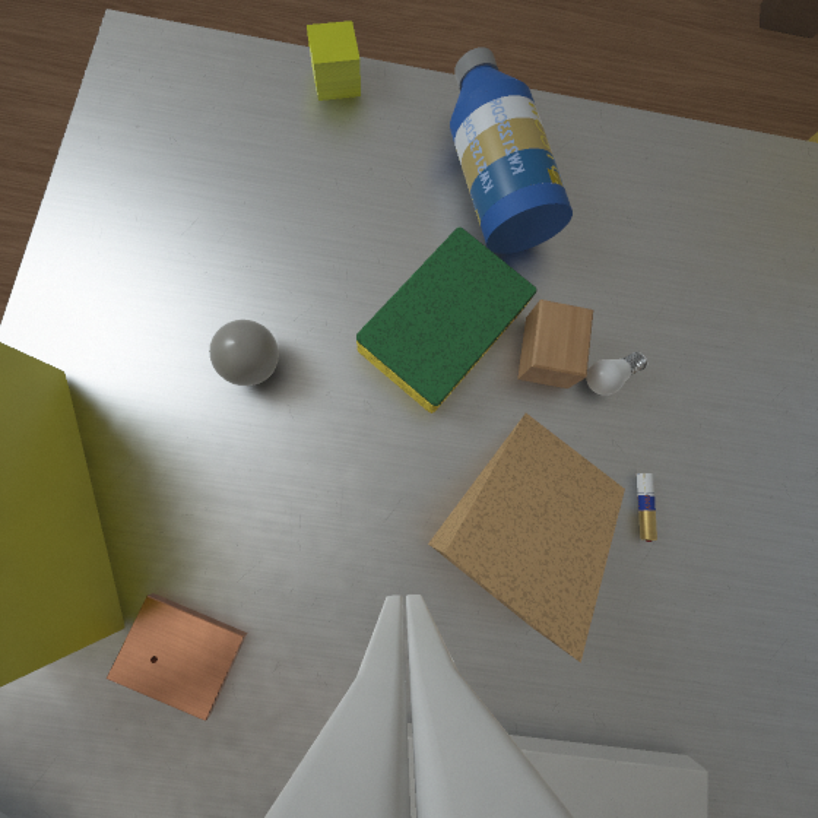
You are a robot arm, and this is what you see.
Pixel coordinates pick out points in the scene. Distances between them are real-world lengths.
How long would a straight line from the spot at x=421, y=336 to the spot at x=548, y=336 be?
about 8.3 cm

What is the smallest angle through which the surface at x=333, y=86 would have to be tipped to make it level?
about 90°

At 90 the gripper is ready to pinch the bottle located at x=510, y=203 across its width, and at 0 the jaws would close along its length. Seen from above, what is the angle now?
about 78°

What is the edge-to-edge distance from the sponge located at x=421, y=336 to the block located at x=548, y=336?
about 0.5 cm

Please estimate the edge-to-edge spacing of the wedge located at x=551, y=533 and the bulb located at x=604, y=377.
about 4.0 cm

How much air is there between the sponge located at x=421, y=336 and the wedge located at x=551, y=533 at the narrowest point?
about 4.8 cm

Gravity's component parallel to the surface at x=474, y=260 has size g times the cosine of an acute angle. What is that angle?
about 90°

